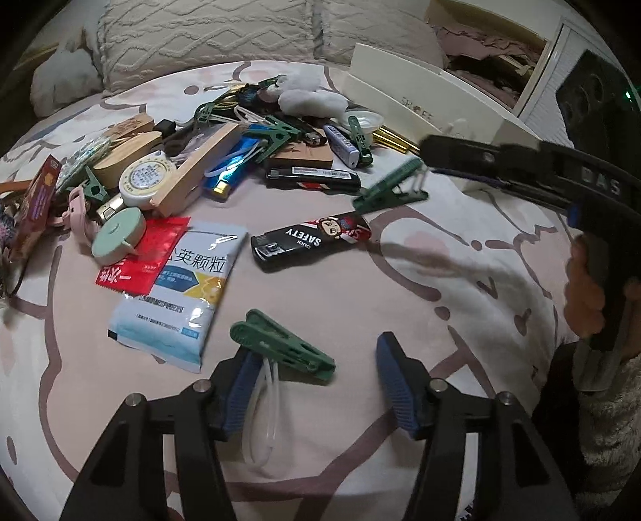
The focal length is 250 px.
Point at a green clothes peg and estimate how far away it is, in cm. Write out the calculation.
Position in the image: (281, 349)
Endpoints: (275, 363), (293, 333)
Span in the image = √((293 − 275)² + (363 − 333)²) = 35 px
Real span ≈ 1.6 cm
Distance from the camera = focal length × real span / span in the image = 250 × 1.6 / 35 = 11.4 cm
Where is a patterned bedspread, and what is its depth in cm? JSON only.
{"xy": [361, 461], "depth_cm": 9.4}
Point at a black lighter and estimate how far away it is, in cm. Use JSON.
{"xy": [311, 241], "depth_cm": 15.2}
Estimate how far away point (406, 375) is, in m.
0.083
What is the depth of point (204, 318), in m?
0.116
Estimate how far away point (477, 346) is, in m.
0.139
